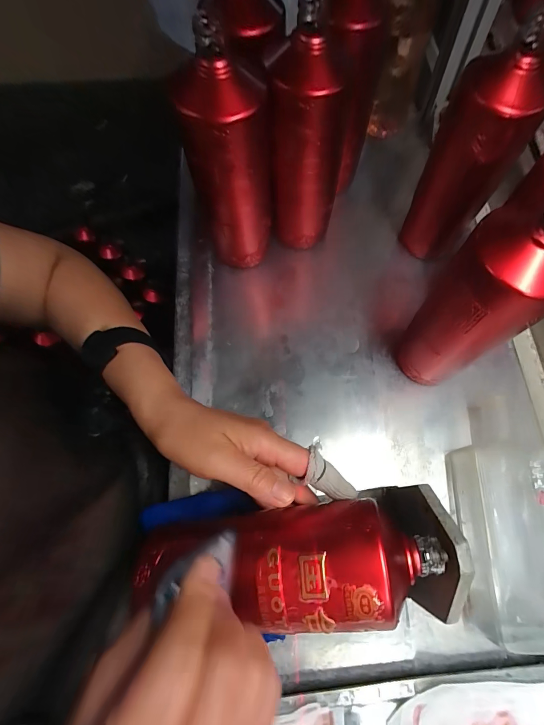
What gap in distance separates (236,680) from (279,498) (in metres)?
0.092

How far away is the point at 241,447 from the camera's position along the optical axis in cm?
21.8

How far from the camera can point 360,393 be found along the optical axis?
1.200 feet

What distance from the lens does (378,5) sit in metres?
0.327

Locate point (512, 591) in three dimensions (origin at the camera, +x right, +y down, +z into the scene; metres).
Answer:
(0.214, 0.203, 0.246)

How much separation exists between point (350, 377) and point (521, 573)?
24.6cm

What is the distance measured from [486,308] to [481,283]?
26 millimetres

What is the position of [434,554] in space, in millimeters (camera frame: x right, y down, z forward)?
(112, 132, 196)

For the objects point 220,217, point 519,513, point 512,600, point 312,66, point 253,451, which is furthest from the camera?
point 220,217

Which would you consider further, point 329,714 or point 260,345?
point 260,345

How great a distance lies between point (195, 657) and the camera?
12.0 centimetres

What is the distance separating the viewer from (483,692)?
22.9 centimetres

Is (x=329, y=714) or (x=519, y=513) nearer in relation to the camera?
(x=329, y=714)

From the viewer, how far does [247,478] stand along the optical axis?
0.202 meters

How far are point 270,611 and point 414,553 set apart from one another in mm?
103

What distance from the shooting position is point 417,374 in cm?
35.3

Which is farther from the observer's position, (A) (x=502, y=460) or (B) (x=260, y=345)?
(B) (x=260, y=345)

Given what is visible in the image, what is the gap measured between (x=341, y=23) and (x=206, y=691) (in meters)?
0.491

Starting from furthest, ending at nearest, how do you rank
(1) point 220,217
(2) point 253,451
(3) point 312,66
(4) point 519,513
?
1. (1) point 220,217
2. (3) point 312,66
3. (4) point 519,513
4. (2) point 253,451

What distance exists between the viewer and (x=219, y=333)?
0.406m

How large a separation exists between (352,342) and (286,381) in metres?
0.094

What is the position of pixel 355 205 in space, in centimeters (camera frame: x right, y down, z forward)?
(13.8, -24.4, 53.5)

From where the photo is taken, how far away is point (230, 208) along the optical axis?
36.8 centimetres
